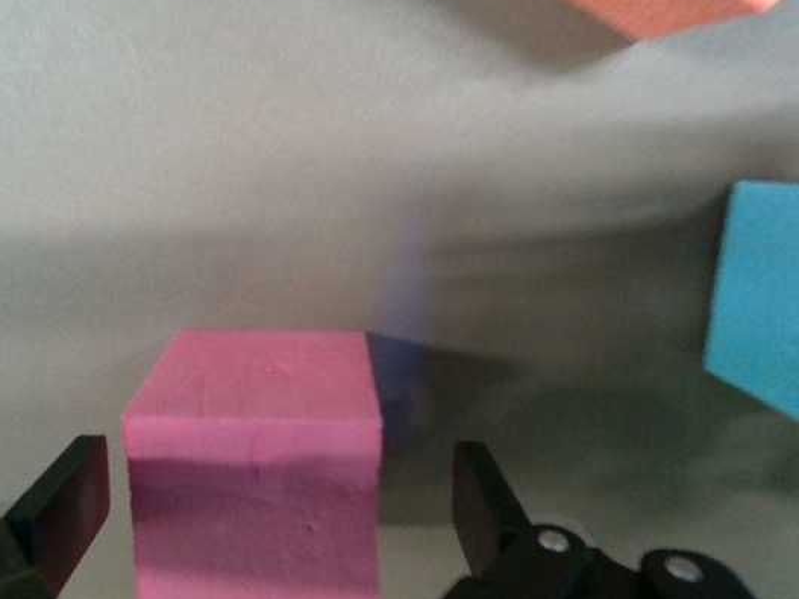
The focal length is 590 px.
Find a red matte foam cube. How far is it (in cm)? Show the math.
Pixel: (255, 461)
Edges: (128, 468), (379, 468)
Apparent span = 379 − 128 = 251 px
Actual span ≈ 5.5 cm
Depth = focal length × actual span / apparent span = 590 × 5.5 / 251 = 12.9 cm
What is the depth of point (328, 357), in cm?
16.3
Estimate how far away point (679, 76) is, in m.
0.168
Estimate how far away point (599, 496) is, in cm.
19.6
